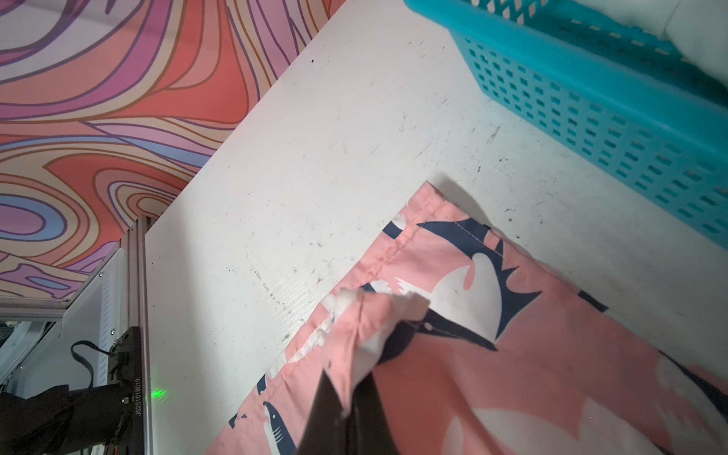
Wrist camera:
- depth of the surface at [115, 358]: 37 cm.
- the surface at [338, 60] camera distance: 34 cm.
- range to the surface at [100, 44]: 32 cm.
